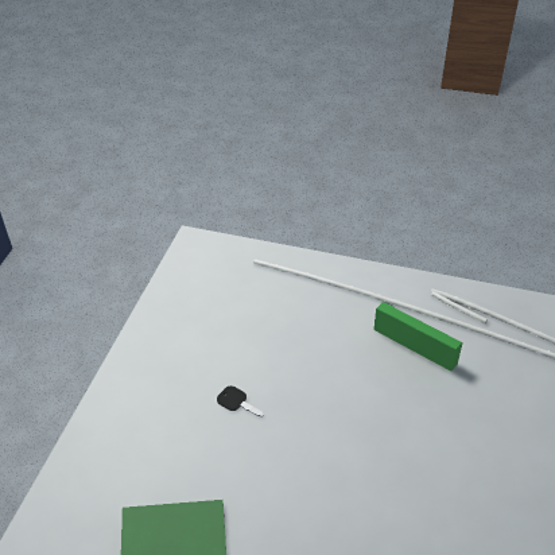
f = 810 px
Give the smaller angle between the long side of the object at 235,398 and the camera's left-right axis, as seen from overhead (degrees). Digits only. 35
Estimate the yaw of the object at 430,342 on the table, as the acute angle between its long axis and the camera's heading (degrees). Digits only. 51
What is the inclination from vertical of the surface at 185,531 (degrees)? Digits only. 90
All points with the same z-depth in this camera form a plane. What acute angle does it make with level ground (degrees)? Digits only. 46
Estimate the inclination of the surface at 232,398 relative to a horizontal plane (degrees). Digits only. 1
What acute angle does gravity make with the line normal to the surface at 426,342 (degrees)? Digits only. 89
